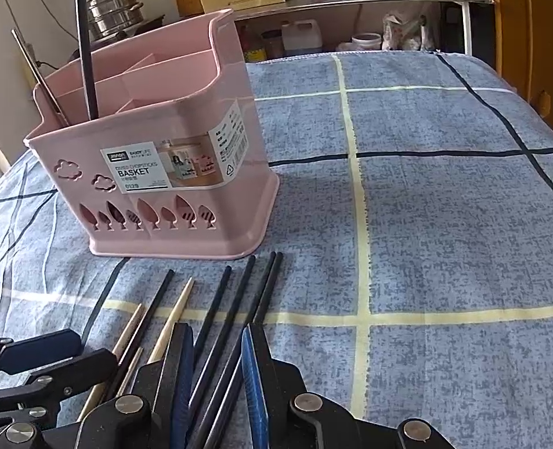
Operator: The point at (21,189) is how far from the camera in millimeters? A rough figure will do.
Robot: 399
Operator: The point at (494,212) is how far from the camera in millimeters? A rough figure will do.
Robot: 213
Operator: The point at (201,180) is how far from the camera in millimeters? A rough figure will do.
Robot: 197
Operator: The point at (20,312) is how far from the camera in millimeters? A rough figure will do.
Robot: 223
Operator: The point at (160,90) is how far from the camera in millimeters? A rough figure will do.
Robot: 210
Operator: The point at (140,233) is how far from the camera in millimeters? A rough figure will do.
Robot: 239
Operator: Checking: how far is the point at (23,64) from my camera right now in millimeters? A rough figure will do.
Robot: 1159
